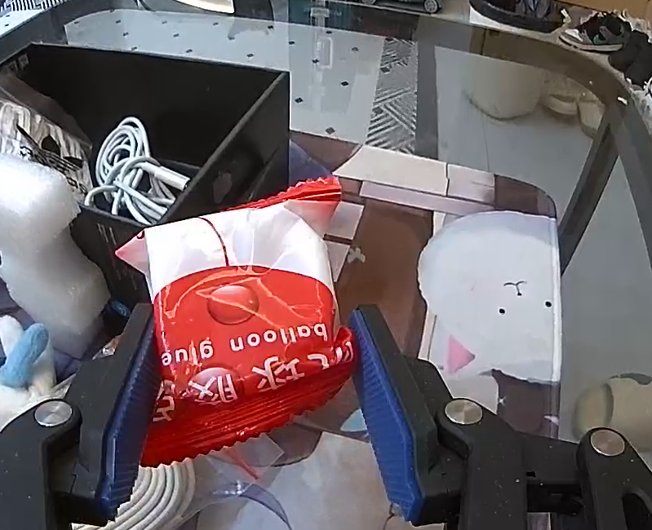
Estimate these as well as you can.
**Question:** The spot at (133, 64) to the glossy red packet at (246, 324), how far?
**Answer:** About 19.9 centimetres apart.

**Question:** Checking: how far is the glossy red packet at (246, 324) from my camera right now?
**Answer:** 10.8 centimetres, roughly.

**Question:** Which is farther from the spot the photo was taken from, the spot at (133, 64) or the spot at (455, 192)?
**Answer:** The spot at (455, 192) sits farther back.

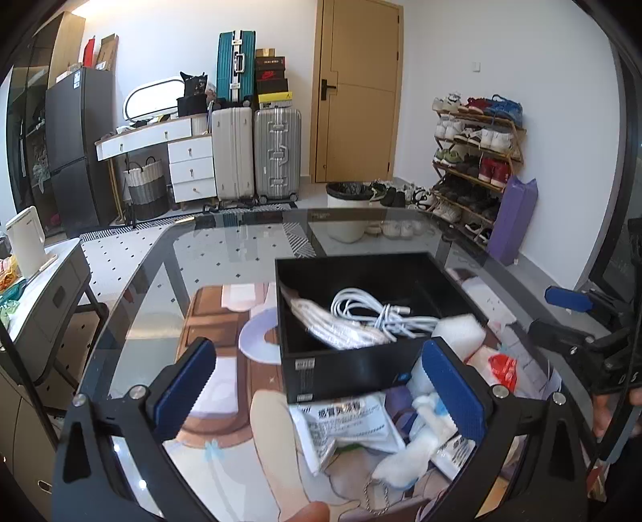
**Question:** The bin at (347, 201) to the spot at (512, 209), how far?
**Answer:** About 94.7 centimetres apart.

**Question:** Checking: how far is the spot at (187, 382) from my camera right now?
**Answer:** 7.5 centimetres, roughly.

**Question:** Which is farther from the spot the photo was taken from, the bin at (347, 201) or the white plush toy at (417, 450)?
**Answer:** The bin sits farther back.

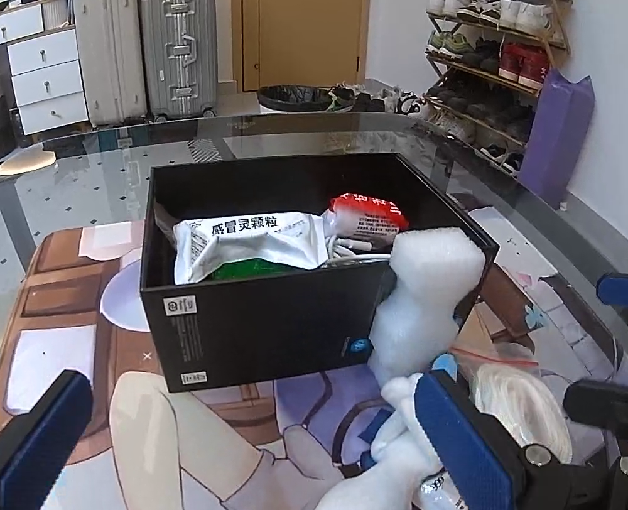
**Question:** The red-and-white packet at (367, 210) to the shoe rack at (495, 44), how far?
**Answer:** About 163.3 centimetres apart.

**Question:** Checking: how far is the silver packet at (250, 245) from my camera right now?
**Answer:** 17.3 centimetres, roughly.

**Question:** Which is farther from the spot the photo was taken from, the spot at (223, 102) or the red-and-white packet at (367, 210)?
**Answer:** The spot at (223, 102) sits farther back.

